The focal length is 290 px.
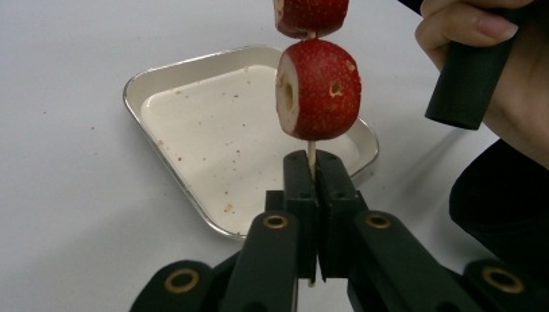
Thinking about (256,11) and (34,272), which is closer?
(34,272)

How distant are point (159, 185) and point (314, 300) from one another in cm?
11.4

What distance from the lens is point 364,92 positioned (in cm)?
29.9

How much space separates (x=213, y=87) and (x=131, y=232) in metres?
0.132

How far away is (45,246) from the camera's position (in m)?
0.146

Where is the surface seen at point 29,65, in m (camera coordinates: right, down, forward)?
(-0.179, -0.066, 0.214)

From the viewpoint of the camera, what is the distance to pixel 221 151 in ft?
0.670

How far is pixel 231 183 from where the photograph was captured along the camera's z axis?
0.626ft

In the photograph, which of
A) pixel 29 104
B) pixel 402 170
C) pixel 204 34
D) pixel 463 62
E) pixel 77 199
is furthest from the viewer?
pixel 204 34

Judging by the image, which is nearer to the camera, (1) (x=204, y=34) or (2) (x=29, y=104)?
(2) (x=29, y=104)

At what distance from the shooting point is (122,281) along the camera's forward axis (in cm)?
14.4

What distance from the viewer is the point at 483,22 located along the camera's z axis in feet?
0.386

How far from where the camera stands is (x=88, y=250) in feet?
0.489

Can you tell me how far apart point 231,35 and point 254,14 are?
6.2cm

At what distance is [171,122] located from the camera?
8.27 inches

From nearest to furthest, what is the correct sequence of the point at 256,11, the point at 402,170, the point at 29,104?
1. the point at 29,104
2. the point at 402,170
3. the point at 256,11

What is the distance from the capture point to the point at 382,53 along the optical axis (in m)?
0.362

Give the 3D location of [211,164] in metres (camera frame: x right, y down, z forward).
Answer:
(-0.042, 0.005, 0.196)

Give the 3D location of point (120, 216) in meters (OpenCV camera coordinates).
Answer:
(-0.086, 0.034, 0.164)

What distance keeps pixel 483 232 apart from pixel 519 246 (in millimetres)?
17

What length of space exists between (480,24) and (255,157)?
5.68 inches

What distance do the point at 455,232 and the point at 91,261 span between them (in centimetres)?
23.7

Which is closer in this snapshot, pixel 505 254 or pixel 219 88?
pixel 505 254
